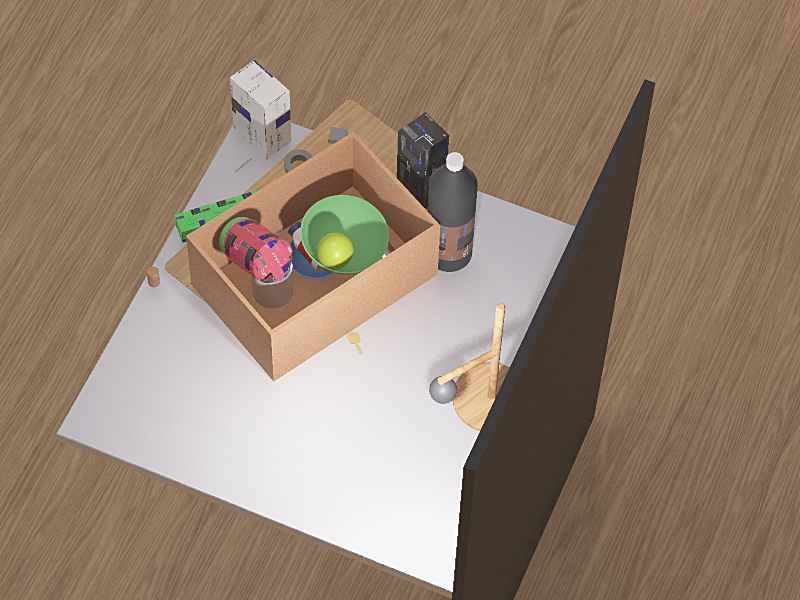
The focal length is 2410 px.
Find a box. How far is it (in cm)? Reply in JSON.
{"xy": [261, 109], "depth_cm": 451.0}
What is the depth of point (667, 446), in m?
5.141
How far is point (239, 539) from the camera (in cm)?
501.2
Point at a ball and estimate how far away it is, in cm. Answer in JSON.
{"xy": [443, 391], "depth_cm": 416.5}
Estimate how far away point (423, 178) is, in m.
4.482
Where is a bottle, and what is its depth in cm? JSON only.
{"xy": [453, 211], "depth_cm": 433.9}
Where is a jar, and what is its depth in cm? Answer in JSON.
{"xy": [256, 249], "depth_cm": 429.9}
